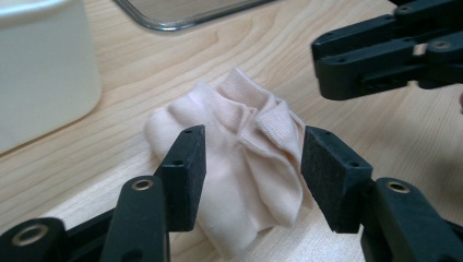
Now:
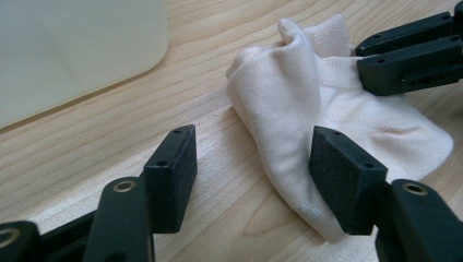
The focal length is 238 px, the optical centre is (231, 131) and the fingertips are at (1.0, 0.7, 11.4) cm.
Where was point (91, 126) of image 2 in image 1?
[27, 173]
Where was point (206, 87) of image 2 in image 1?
[138, 129]
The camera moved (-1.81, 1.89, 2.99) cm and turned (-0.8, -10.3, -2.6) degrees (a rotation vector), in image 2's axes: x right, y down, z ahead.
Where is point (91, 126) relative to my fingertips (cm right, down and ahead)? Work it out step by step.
Same point in image 1: (27, 173)
Lens distortion: small
Without the rotation = (27, 173) rotated by (0.8, 10.3, 2.6) degrees = (91, 157)
Disparity in y = 157 − 126 = 31 px
Pixels from centre = 157 − 131 = 26 px
Depth = (focal length × move down − pixels from centre × move ahead) ÷ disparity = (238 × 1.89 − 26 × 2.99) ÷ 31 = (449.82 − 77.74) ÷ 31 = 372.08 ÷ 31 = 12.0 cm
Right of the camera = (x − centre x) × depth ÷ focal length = (91 − 231) × 12.0 ÷ 238 = -7.1 cm
Down from the camera = (y − centre y) × depth ÷ focal length = (126 − 131) × 12.0 ÷ 238 = -0.3 cm
From the fingertips = (right, down, depth) − fingertips = (-7.1, -0.3, 12.0) − (1.0, 0.7, 11.4) = (-8.1, -1.0, 0.6) cm
Would the fingertips close on that exact spot? no
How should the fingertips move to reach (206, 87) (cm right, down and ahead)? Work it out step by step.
Same point in image 1: (138, 129)
Lens distortion: small
Without the rotation = (138, 129) rotated by (0.8, 10.3, 2.6) degrees = (185, 123)
Disparity in y = 123 − 87 = 36 px
Pixels from centre = 123 − 131 = -8 px
Depth = (focal length × move down − pixels from centre × move ahead) ÷ disparity = (238 × 1.89 − (-8) × 2.99) ÷ 36 = (449.82 − (-23.92)) ÷ 36 = 473.74 ÷ 36 = 13.2 cm
Right of the camera = (x − centre x) × depth ÷ focal length = (206 − 231) × 13.2 ÷ 238 = -1.4 cm
Down from the camera = (y − centre y) × depth ÷ focal length = (87 − 131) × 13.2 ÷ 238 = -2.4 cm
From the fingertips = (right, down, depth) − fingertips = (-1.4, -2.4, 13.2) − (1.0, 0.7, 11.4) = (-2.4, -3.1, 1.8) cm
Would the fingertips close on that exact spot? no
